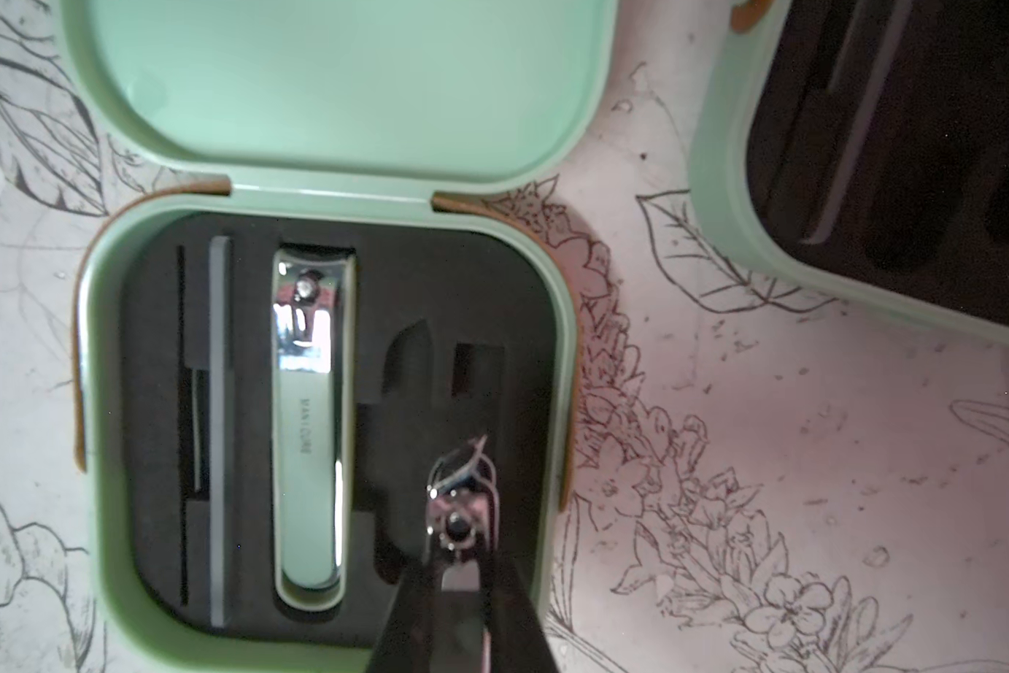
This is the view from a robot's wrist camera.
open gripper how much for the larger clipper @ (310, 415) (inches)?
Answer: 0.7 in
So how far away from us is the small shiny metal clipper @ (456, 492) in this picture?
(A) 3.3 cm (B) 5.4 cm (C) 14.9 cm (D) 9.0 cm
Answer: D
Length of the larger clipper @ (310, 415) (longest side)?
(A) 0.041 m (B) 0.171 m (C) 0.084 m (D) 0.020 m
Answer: C
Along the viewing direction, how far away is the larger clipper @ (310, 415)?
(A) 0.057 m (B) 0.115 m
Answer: B
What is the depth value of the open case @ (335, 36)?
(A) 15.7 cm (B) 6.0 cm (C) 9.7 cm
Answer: C
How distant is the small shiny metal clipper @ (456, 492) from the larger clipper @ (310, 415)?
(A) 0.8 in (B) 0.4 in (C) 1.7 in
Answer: C
